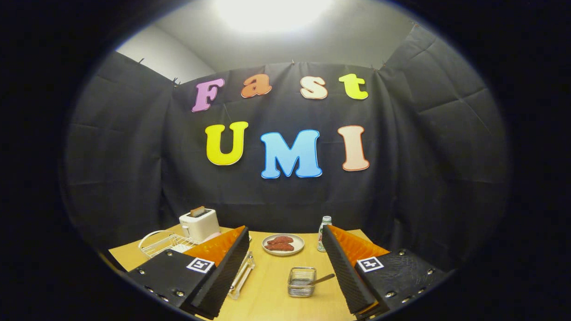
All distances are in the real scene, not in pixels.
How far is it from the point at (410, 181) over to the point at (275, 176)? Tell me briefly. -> My estimate is 79.5 cm.
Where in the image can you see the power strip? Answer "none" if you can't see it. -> none
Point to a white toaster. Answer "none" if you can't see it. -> (199, 224)
